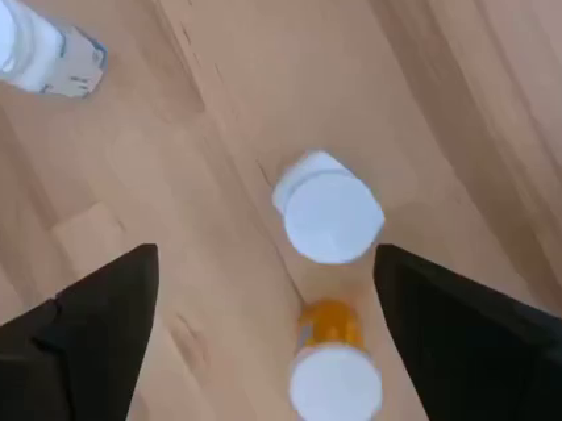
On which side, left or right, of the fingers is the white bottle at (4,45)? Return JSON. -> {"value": "left"}
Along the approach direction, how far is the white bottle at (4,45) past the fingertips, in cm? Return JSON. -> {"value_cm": 10.5}
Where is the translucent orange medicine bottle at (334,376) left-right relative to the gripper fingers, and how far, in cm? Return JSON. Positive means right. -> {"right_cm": 4.0}
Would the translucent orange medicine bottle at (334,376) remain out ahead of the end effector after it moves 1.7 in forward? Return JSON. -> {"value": true}
